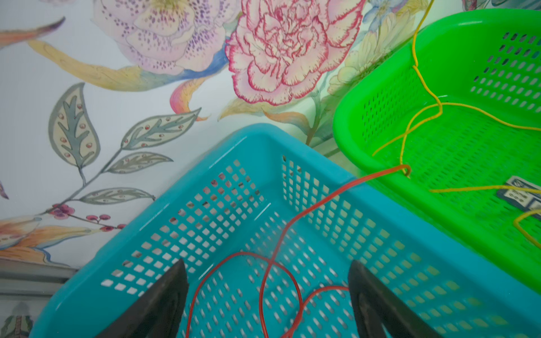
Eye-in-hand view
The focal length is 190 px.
For horizontal centring in the image, the green basket near <478, 49> has to move to the left.
With respect to the green basket near <478, 49>, the perforated blue basket near <224, 211> is positioned to the left in the frame.
In image terms, the vertical direction the green basket near <478, 49> must move to reach the perforated blue basket near <224, 211> is down.
